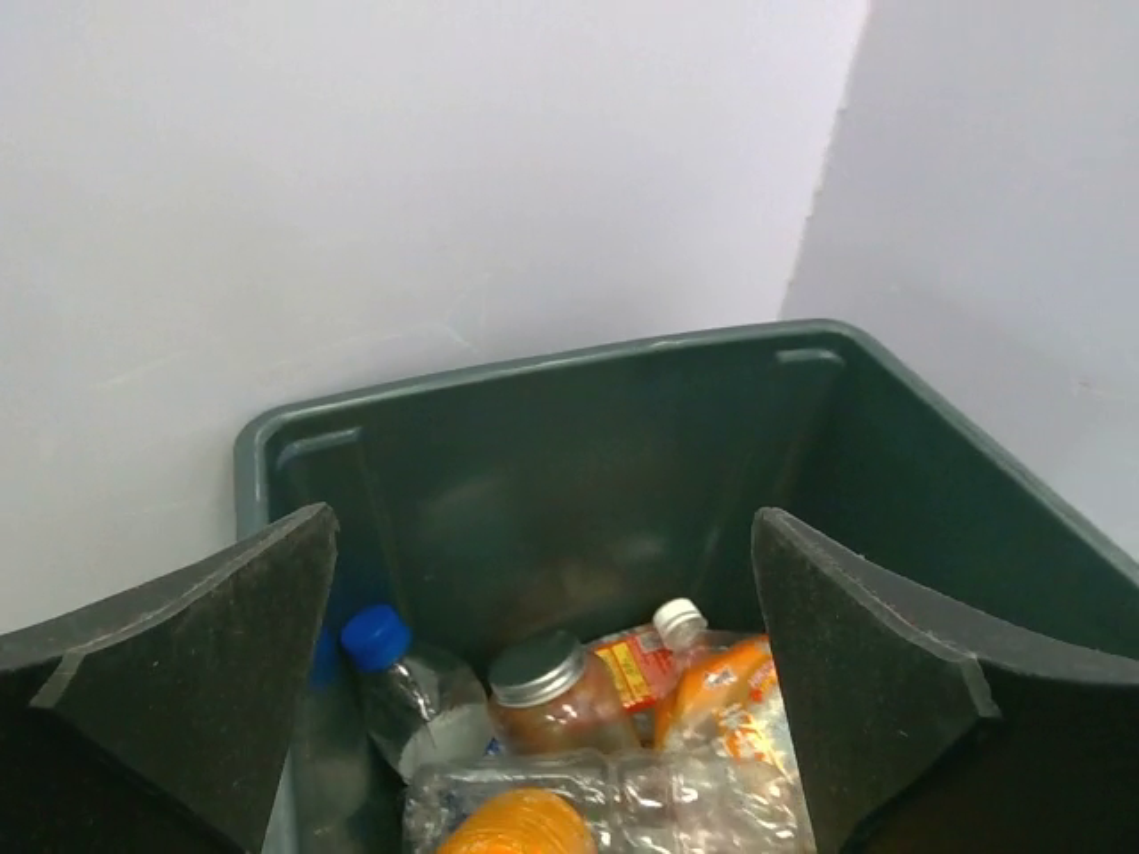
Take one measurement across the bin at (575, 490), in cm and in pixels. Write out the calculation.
Actual size: about 32.7 cm
Opposite edges: (237, 501), (1045, 487)
Apparent size = sqrt((1045 - 237)^2 + (501 - 487)^2) = 808 px
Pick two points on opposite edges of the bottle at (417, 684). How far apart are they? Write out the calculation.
Actual size: about 6.0 cm
Opposite edges: (362, 701), (469, 668)
Apparent size = sqrt((469 - 362)^2 + (701 - 668)^2) = 112 px
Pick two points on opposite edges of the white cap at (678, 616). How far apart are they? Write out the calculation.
Actual size: about 3.0 cm
Opposite edges: (653, 623), (698, 611)
Apparent size = sqrt((698 - 653)^2 + (623 - 611)^2) = 47 px
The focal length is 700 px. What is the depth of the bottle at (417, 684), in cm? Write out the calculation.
Distance = focal length * actual size / apparent size = 700 * 6.0 / 112 = 37.5 cm
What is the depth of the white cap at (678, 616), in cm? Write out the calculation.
Distance = focal length * actual size / apparent size = 700 * 3.0 / 47 = 44.7 cm
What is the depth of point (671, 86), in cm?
33.7
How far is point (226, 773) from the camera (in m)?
0.10
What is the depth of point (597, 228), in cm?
35.7
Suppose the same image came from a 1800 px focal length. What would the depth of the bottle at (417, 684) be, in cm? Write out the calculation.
Distance = focal length * actual size / apparent size = 1800 * 6.0 / 112 = 96.4 cm
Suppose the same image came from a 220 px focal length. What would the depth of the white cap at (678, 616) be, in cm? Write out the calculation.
Distance = focal length * actual size / apparent size = 220 * 3.0 / 47 = 14.0 cm
